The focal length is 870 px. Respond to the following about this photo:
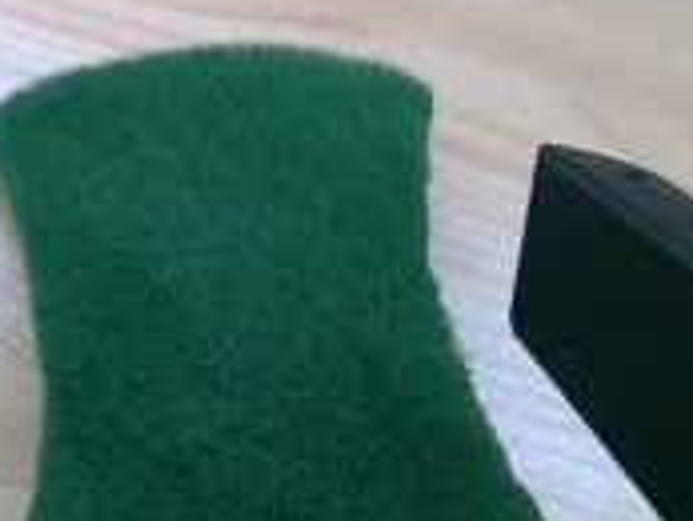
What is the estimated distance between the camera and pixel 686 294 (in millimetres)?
83

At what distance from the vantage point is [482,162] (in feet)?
0.60

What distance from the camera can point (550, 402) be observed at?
0.17 meters

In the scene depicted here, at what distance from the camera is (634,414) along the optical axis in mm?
90

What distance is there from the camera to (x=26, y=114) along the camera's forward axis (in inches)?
5.30

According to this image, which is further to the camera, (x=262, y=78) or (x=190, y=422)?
(x=262, y=78)

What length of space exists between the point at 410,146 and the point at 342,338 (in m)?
0.04

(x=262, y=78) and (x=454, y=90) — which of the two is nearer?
(x=262, y=78)

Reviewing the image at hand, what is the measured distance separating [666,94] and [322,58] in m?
0.08

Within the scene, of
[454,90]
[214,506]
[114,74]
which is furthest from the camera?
[454,90]

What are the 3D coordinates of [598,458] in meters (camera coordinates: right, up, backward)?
(0.041, -0.033, -0.163)

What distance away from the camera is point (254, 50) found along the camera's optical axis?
0.489 feet

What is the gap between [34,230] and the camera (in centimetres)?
12.8

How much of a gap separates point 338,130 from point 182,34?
0.05 meters

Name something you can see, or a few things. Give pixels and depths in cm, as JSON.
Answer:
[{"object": "green sponge", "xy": [270, 354], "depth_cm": 12.6}]

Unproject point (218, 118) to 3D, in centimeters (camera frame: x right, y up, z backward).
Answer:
(-2.1, 2.3, -14.1)

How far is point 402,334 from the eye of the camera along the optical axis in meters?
0.13
